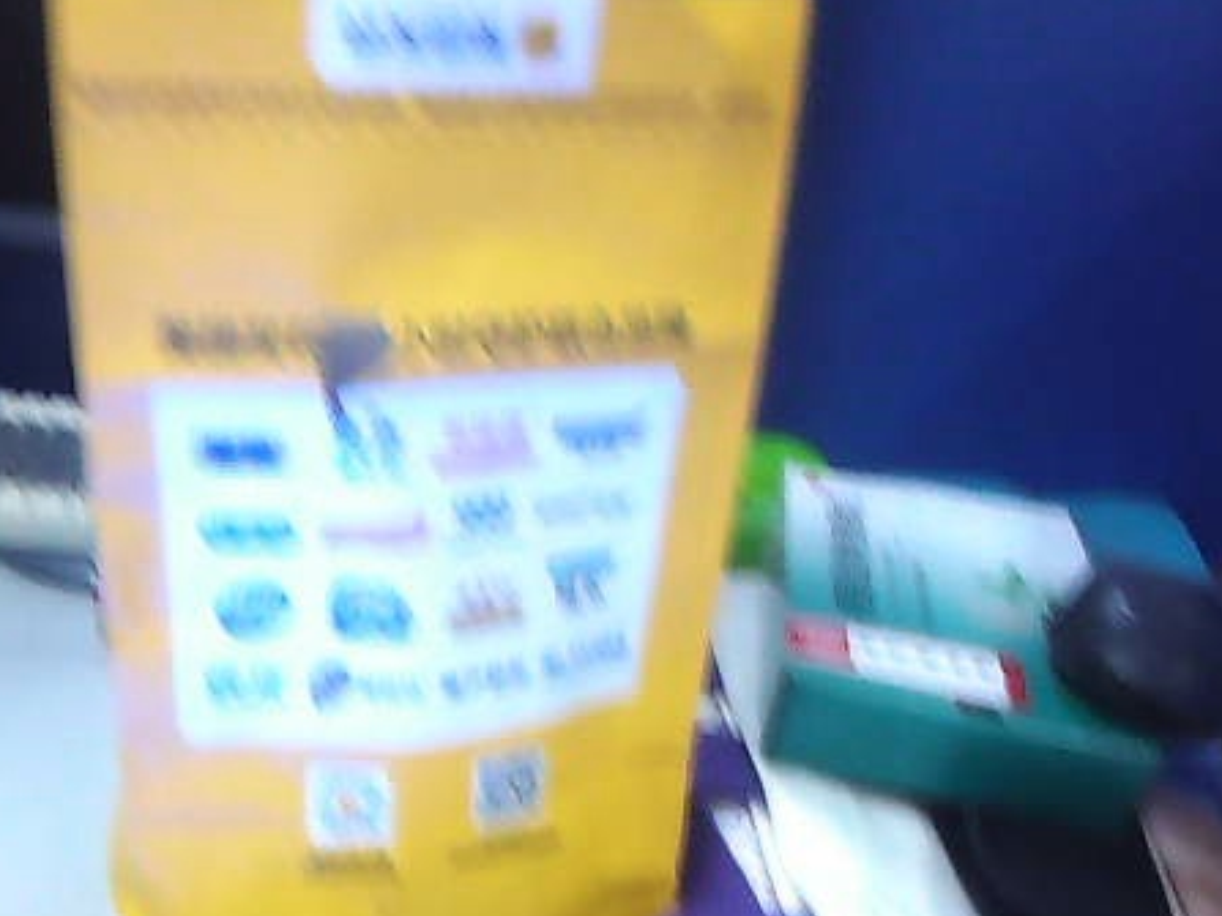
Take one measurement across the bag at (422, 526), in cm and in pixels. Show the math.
True size ≈ 14.7 cm
Endpoints: (97, 517), (725, 535)
Size in pixels = √((725 - 97)² + (535 - 517)²) = 628 px
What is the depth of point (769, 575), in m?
0.48
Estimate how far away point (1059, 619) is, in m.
0.39
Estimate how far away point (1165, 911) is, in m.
0.34
